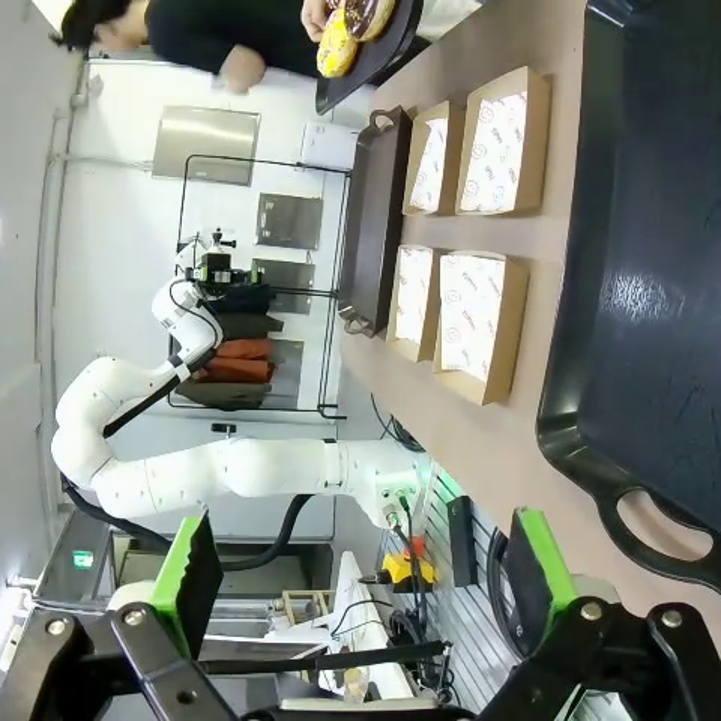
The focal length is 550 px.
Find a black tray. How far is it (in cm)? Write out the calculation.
Pixel: (376, 171)
Edges: (363, 332), (384, 112)
Size in the image = √((384 − 363)² + (332 − 112)²) = 221 px
True size ≈ 41.2 cm
Distance = focal length × true size ÷ size in the image = 550 × 41.2 ÷ 221 = 102.5 cm
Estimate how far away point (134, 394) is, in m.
1.033
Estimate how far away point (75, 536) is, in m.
4.078
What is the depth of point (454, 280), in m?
0.573
